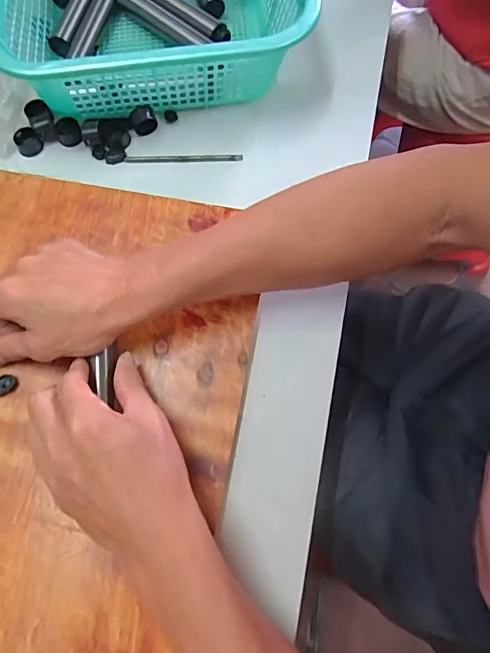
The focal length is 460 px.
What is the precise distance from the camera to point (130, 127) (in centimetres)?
44.9

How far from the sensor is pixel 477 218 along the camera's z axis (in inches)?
12.03

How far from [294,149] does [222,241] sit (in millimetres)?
206

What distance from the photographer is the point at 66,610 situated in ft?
1.047

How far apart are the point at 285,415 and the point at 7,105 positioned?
386mm

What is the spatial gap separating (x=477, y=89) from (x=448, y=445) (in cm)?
47.9

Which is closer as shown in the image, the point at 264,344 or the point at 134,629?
the point at 134,629

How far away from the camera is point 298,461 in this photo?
0.379 m

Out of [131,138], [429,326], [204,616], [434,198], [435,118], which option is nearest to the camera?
[204,616]

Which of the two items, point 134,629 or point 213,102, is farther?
point 213,102

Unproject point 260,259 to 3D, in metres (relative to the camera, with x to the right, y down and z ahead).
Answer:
(0.009, -0.051, 0.328)

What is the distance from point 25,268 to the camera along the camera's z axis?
32.4 cm

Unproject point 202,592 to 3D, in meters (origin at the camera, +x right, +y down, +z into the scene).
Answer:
(-0.026, 0.145, 0.274)

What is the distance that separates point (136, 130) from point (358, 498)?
0.427 m

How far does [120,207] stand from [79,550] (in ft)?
0.917

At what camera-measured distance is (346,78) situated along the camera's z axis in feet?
1.684

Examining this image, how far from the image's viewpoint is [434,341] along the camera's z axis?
52.2 cm

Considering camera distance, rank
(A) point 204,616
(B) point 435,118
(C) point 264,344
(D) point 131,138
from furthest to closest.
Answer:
(B) point 435,118 → (D) point 131,138 → (C) point 264,344 → (A) point 204,616

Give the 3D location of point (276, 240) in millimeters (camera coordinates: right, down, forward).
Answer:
(20, -64, 323)

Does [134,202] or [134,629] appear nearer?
[134,629]

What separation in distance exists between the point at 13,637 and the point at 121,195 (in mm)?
345

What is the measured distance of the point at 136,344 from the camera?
377 millimetres

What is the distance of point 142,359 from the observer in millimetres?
374
